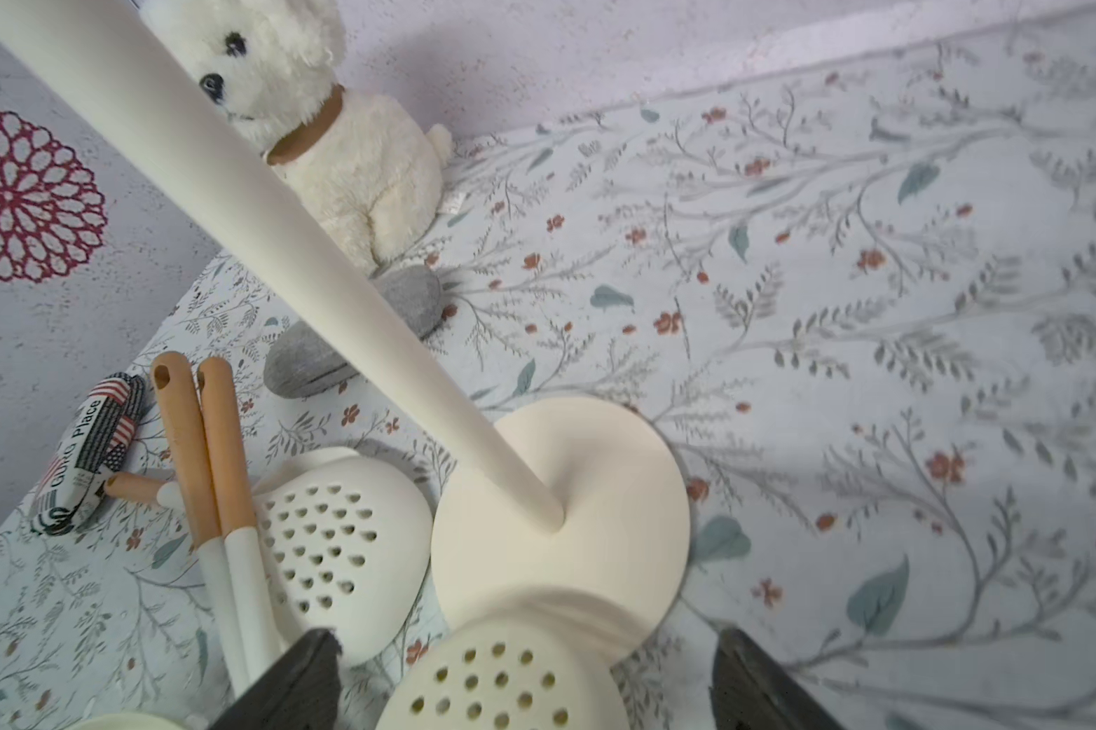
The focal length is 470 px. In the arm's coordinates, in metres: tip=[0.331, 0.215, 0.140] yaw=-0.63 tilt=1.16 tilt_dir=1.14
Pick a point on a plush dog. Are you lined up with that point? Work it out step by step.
Plush dog: pixel (256, 38)
Where the gripper would land, going straight down: (655, 719)
Offset right in the picture ~ -0.174 m
Offset up in the picture ~ 0.349 m
Picture right, in the arm's axes = (cos(yaw), sin(yaw)) = (cos(-0.63), sin(-0.63)) = (0.808, -0.589)
Picture up, in the arm's axes = (-sin(yaw), cos(yaw)) = (0.589, 0.808)
Move = offset right * picture right + offset up * picture up = -0.174 * (0.808, -0.589) + 0.349 * (0.589, 0.808) = (0.065, 0.384) m
Target = tip + move = (0.331, 0.215) + (0.065, 0.384) = (0.396, 0.599) m
Distance to move = sqrt(0.065**2 + 0.384**2) = 0.389 m
Lined up (within 0.02 m)? 0.389 >= 0.02, so no
